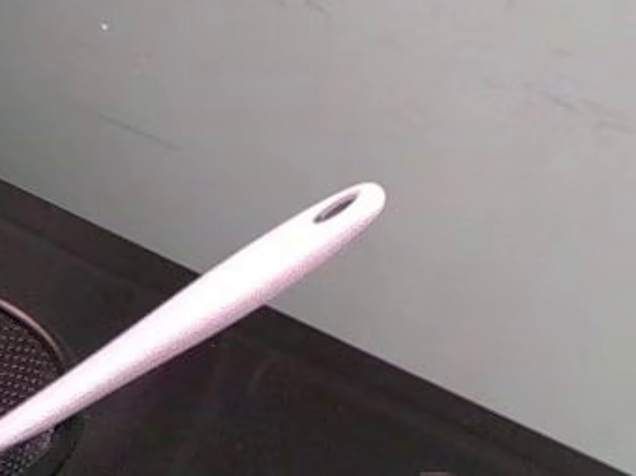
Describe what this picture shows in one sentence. A pale, pinkish-white handle with an oval opening near its tip extends over a dark surface in front of a plain grey background, with part of a dark, round, textured object at the left edge.
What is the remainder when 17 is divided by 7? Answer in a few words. The remainder is 3
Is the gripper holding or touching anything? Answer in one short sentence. No gripper can be clearly seen holding or touching anything.
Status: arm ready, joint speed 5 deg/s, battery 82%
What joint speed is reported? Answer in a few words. 5 deg/s
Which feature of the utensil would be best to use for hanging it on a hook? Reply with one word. Hole
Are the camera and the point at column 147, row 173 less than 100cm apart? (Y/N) Y
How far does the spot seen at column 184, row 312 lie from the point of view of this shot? 15.8cm
